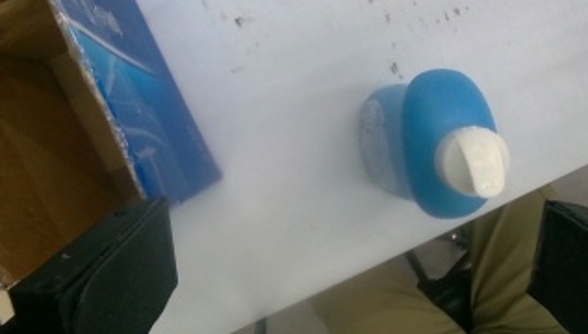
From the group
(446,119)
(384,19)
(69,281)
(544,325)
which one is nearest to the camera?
(69,281)

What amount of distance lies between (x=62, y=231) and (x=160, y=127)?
10.0 centimetres

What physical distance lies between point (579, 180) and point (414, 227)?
0.942 metres

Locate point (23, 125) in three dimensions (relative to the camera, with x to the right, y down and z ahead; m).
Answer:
(-0.192, -0.029, 0.295)

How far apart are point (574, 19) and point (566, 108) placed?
81 mm

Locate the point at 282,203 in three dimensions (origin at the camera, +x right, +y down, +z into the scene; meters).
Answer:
(-0.010, 0.034, 0.381)

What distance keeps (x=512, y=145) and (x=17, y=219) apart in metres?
0.402

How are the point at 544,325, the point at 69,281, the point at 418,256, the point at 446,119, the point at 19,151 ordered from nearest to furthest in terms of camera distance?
the point at 69,281 < the point at 446,119 < the point at 19,151 < the point at 544,325 < the point at 418,256

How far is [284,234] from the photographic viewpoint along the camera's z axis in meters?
0.384

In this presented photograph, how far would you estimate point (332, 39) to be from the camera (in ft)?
1.204

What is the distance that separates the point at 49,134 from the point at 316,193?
0.224 metres

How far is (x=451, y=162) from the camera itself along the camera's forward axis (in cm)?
18.7

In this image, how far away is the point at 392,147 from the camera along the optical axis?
0.249m

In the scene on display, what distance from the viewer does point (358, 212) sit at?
382 mm

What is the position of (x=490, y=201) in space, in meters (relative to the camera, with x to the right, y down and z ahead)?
(0.191, 0.033, 0.381)

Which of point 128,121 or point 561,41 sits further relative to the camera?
point 561,41

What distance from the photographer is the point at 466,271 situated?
67.8cm

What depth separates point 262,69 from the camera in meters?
0.369

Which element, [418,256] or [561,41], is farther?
[418,256]

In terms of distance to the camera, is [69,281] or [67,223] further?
[67,223]

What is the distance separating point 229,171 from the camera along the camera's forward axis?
14.84 inches

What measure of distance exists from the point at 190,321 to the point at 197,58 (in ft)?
0.819

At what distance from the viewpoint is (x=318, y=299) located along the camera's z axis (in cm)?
54.7
